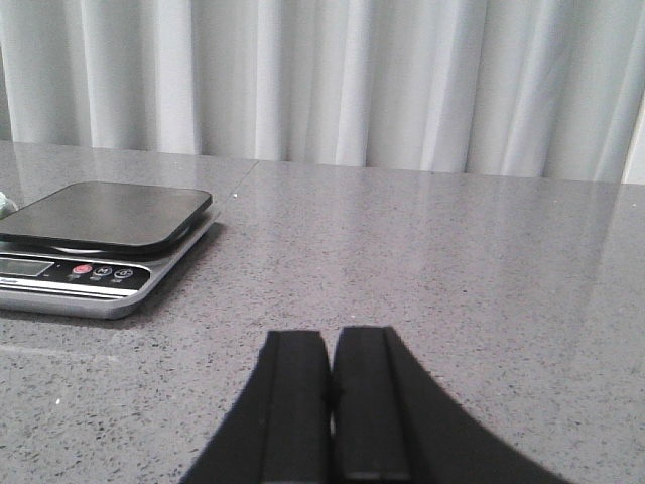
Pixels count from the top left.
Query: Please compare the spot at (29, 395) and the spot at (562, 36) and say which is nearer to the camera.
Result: the spot at (29, 395)
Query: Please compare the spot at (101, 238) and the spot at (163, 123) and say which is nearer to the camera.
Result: the spot at (101, 238)
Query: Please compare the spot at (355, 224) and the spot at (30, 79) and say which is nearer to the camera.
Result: the spot at (355, 224)
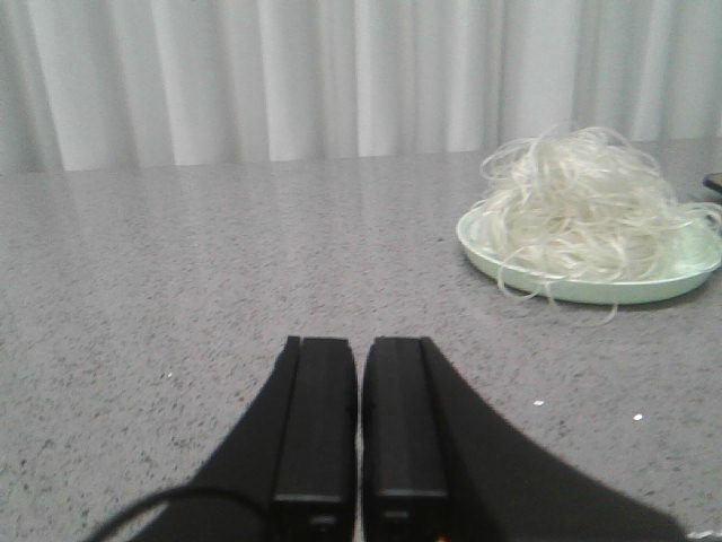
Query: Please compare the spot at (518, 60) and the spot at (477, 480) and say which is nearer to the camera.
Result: the spot at (477, 480)
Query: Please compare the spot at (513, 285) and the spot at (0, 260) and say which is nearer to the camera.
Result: the spot at (513, 285)
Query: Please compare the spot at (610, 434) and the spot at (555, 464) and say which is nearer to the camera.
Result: the spot at (555, 464)
